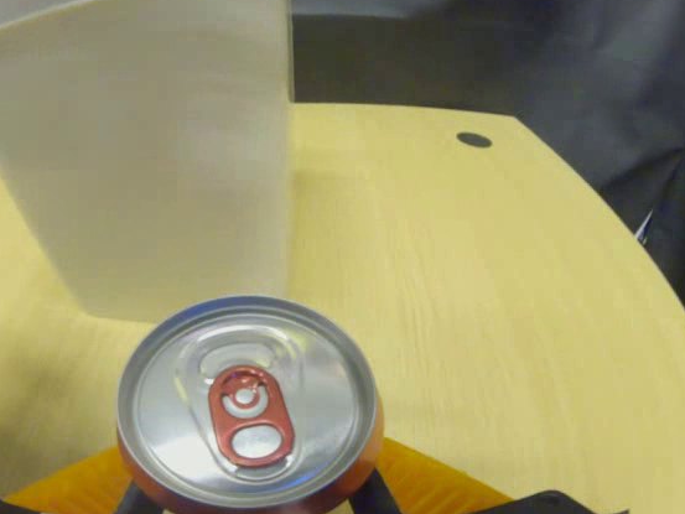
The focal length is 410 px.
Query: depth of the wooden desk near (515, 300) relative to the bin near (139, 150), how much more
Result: 14.1cm
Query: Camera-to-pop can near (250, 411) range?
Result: 8.2cm
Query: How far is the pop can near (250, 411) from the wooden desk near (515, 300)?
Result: 28.9cm
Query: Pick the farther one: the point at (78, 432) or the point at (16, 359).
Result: the point at (16, 359)
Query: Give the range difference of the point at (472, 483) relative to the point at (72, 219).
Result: -10.5cm
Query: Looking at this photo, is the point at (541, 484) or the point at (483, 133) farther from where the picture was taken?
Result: the point at (483, 133)
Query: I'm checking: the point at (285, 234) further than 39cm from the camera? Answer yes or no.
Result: no
